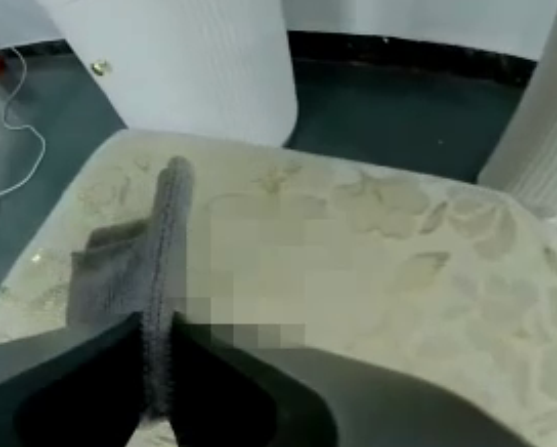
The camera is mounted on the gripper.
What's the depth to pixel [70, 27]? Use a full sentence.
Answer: Pixel [70, 27] appears at a camera distance of 0.311 metres.
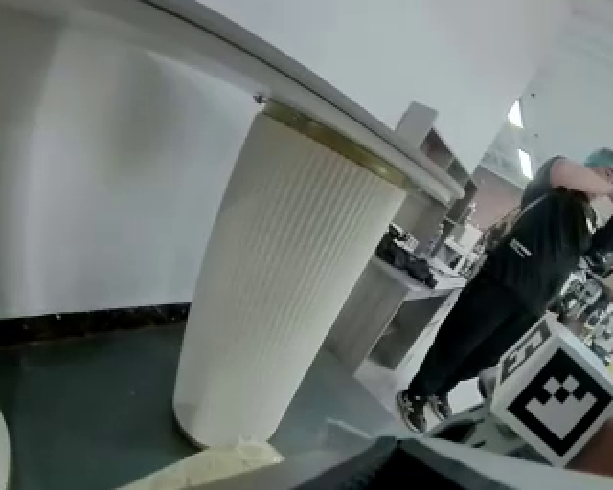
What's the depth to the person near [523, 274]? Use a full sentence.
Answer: The person near [523, 274] appears at a camera distance of 1.039 metres.
